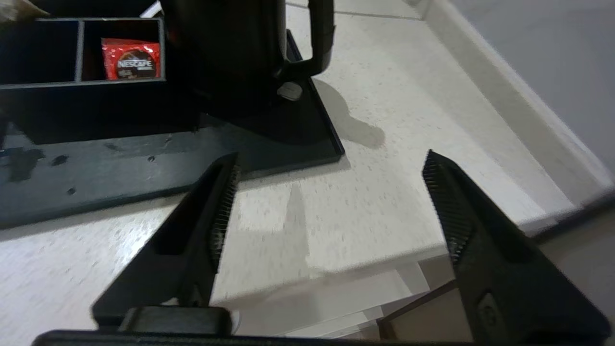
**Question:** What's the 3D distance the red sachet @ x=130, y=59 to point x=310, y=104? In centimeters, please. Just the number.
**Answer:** 20.6

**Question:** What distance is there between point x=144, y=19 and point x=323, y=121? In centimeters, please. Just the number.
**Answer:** 22.4

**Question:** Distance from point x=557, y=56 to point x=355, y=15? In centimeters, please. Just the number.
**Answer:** 30.4

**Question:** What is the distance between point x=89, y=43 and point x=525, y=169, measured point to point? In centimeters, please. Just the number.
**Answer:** 52.1

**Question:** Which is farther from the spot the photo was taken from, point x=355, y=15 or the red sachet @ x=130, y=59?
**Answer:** point x=355, y=15

